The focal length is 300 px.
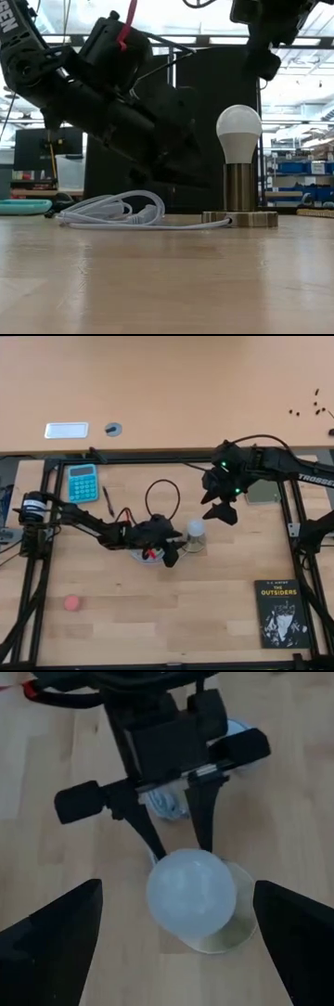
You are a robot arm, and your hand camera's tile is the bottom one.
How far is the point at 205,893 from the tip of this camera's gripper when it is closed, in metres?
0.088

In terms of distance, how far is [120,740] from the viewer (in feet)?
0.799

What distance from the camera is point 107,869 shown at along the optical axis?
1.216ft

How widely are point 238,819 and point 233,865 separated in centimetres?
5.3

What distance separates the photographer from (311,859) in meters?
0.316

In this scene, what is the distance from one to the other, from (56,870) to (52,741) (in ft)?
0.689

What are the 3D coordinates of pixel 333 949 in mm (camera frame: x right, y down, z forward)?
(37, 24, 68)

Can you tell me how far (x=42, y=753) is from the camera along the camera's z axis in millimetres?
459

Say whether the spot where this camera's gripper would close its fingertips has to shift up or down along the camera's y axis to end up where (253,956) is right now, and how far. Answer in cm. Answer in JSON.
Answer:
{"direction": "down", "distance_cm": 9.7}

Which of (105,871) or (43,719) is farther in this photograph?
(43,719)

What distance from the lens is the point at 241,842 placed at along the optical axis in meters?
0.339

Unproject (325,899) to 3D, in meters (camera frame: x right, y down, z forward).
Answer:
(0.154, 0.059, 0.301)

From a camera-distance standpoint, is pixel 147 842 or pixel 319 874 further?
pixel 319 874

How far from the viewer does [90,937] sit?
91 mm

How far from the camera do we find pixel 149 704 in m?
0.228

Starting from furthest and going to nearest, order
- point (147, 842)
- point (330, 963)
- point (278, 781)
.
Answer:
point (278, 781) > point (147, 842) > point (330, 963)

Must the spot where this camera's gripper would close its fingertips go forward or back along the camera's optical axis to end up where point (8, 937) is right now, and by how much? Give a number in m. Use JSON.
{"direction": "back", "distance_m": 0.047}

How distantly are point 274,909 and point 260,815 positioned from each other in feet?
0.868

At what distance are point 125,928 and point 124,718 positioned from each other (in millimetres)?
226

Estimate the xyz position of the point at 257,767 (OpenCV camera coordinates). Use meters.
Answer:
(0.106, -0.085, 0.361)

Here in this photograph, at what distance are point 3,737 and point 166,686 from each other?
15.81 inches

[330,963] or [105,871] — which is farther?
[105,871]

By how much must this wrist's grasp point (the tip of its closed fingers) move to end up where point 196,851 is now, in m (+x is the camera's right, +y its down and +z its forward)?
(0.016, -0.010, 0.100)

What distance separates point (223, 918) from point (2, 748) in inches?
18.56

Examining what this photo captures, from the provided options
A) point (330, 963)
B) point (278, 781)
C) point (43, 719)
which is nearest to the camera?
point (330, 963)

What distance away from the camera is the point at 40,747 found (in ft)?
1.517

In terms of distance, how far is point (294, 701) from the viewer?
0.374m
